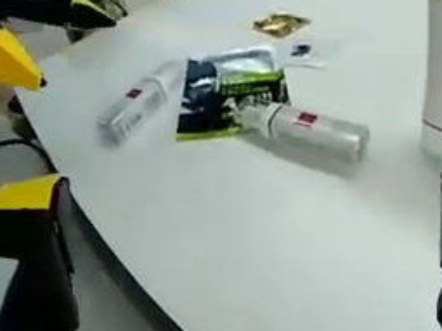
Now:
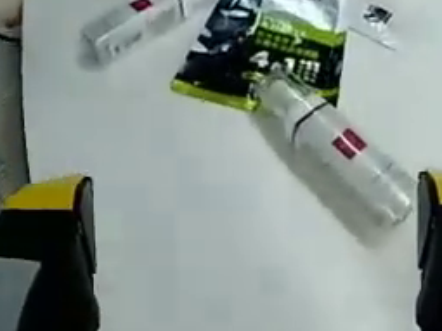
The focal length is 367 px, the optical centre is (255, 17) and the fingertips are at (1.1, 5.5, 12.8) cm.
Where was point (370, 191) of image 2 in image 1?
[330, 141]
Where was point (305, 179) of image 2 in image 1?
[288, 156]
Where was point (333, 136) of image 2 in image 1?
[292, 121]
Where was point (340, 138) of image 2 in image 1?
[298, 118]
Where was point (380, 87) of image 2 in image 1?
[318, 91]
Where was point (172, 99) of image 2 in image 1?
[178, 146]
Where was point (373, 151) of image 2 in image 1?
[323, 118]
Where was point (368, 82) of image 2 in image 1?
[309, 88]
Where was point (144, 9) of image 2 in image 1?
[137, 96]
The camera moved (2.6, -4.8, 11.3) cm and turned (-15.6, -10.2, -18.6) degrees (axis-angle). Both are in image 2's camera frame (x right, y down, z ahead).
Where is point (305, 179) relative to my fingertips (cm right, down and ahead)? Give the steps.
Same point in image 1: (288, 156)
Lens distortion: large, but it mostly cancels out here
Without the rotation = (288, 156) rotated by (15.6, 10.2, 18.6) degrees = (321, 67)
Parallax in y = 67 - 179 = -112 px
Pixels from centre = 67 - 17 = 50 px
Depth = (focal length · move down - pixels from centre · move ahead) / parallax = (367 · (-4.8) - 50 · 11.3) / (-112) = (-1761.6 - 565) / (-112) = -2326.6 / (-112) = 20.8 cm
Right of the camera ≈ 3.1 cm
Down from the camera ≈ 9.9 cm
Offset = (right, down, depth) - fingertips = (3.1, 9.9, 20.8) - (1.1, 5.5, 12.8) = (2.0, 4.4, 8.0) cm
Between the fingers? no
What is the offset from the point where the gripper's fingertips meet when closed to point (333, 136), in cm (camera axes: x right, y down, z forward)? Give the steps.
Same point in image 1: (292, 121)
Lens distortion: small
Without the rotation = (292, 121) rotated by (15.6, 10.2, 18.6) degrees = (337, 38)
Parallax in y = 38 - 136 = -98 px
Pixels from centre = 38 - 17 = 21 px
Depth = (focal length · move down - pixels from centre · move ahead) / parallax = (367 · (-4.8) - 21 · 11.3) / (-98) = (-1761.6 - 237.3) / (-98) = -1998.9 / (-98) = 20.4 cm
Right of the camera ≈ 4.6 cm
Down from the camera ≈ 6.9 cm
Offset = (right, down, depth) - fingertips = (4.6, 6.9, 20.4) - (1.1, 5.5, 12.8) = (3.5, 1.4, 7.6) cm
Between the fingers? no
